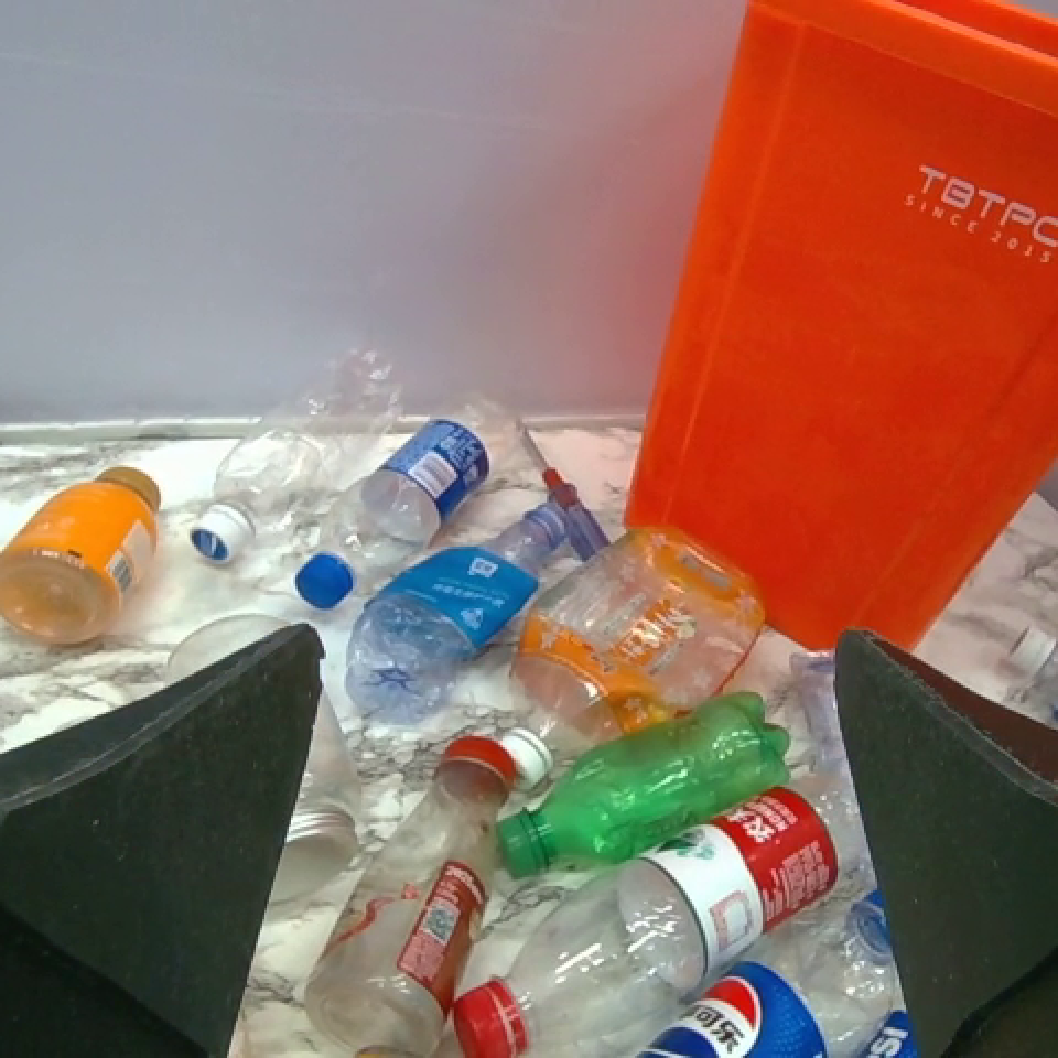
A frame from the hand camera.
<question>With x increasing rightward in the image, would sorting the list [the green bottle at [660, 781], the blue-labelled bottle at [444, 607]] by descending x leave it unchanged?</question>
<answer>yes</answer>
<question>If this photo were turned upside down, would the blue-labelled bottle at [444, 607] show up to the left or right of the green bottle at [660, 781]?</question>
<answer>right</answer>
<question>If this photo were flipped left-to-right, on which side would the orange-labelled bottle at [62, 578] appear, left or right?</question>
<answer>right</answer>
<question>Starting a slow upward pan at the bottom of the picture, which would a viewer see before the other: the green bottle at [660, 781] or the blue-labelled bottle at [444, 607]?</question>
<answer>the green bottle</answer>
